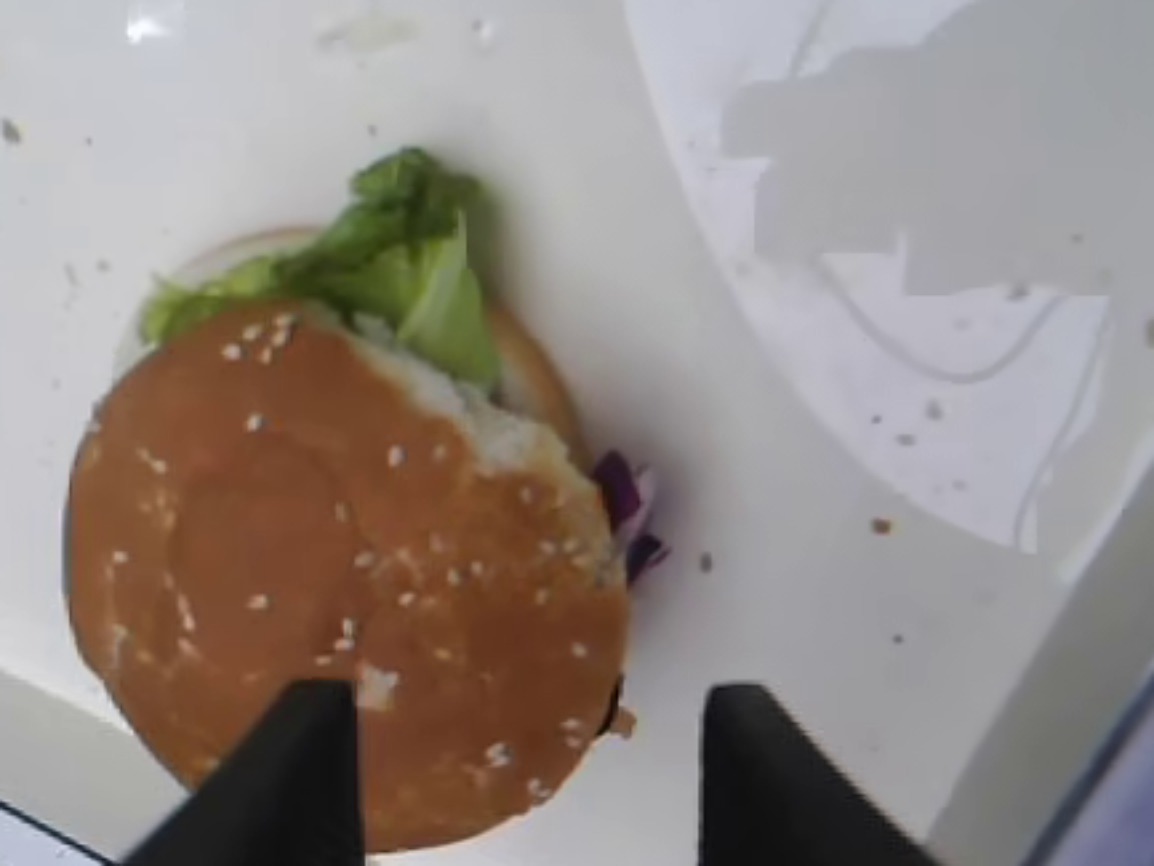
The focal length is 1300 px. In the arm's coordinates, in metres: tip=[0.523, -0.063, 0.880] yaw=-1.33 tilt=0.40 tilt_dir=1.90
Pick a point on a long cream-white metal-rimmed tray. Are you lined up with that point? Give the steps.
Long cream-white metal-rimmed tray: at (894, 227)
Spot straight below the gripper: (780, 396)
Offset right in the image ≈ 0.013 m
Offset up in the image ≈ 0.029 m
Image right, in the arm's axes = (cos(yaw), sin(yaw)) = (cos(-1.33), sin(-1.33)) = (0.238, -0.971)
Image up, in the arm's axes = (-sin(yaw), cos(yaw)) = (0.971, 0.238)
Move = offset right × image right + offset up × image up = 0.013 × (0.238, -0.971) + 0.029 × (0.971, 0.238) = (0.031, -0.006) m
Goal = tip + move = (0.523, -0.063) + (0.031, -0.006) = (0.554, -0.069) m
Length of the move = √(0.031² + (-0.006)²) = 0.032 m
Lined up (within 0.02 m)? 0.032 ≥ 0.02, so no
